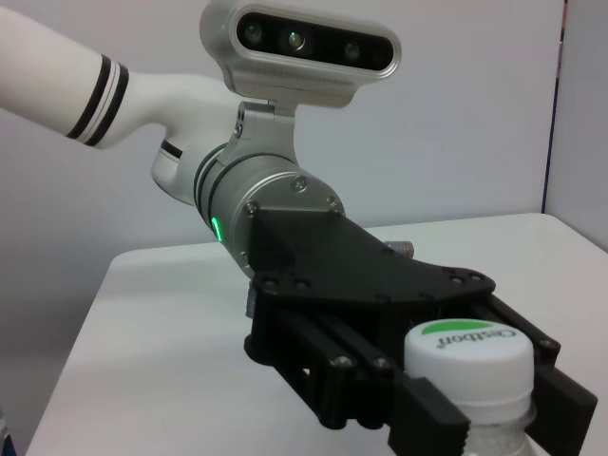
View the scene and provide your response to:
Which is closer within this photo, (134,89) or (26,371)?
(134,89)

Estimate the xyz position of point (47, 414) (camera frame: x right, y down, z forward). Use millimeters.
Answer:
(-212, 150, 469)

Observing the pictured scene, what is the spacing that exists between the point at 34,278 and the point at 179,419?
0.401m

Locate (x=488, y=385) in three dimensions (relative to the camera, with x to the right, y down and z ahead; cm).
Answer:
(4.0, 3.5, 12.9)

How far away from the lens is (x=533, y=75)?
0.749 m

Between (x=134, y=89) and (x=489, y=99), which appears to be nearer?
(x=134, y=89)

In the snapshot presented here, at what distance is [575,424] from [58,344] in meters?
0.789

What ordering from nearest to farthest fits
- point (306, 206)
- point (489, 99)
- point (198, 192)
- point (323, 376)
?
point (323, 376) < point (306, 206) < point (198, 192) < point (489, 99)

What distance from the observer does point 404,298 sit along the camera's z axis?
17.1 centimetres

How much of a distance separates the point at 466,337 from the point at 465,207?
2.290 feet

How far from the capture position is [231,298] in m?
0.628

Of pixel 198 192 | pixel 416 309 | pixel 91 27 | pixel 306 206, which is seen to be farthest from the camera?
pixel 91 27

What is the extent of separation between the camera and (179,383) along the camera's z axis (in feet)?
1.633

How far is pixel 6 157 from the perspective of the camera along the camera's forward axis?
686 mm

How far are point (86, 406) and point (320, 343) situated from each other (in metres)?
0.392

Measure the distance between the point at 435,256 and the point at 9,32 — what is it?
512 millimetres

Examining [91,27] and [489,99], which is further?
[489,99]

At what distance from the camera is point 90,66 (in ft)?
1.152

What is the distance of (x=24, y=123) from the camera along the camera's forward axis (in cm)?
67.3

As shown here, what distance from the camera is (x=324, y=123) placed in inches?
28.78

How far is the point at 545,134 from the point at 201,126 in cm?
57.4

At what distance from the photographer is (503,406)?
0.131m

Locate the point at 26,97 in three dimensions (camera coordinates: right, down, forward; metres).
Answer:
(-0.167, -0.077, 0.341)
